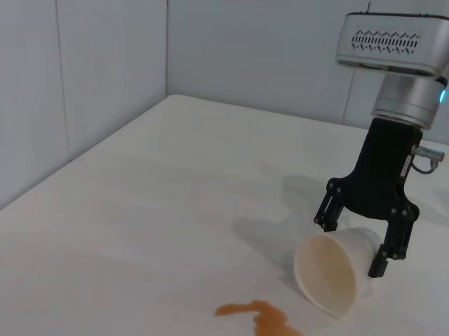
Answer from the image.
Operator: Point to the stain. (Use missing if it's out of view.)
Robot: x=257, y=318
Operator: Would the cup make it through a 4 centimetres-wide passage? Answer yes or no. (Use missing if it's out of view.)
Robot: No
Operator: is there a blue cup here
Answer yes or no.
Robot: No
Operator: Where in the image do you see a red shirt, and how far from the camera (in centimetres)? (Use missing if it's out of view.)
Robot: missing
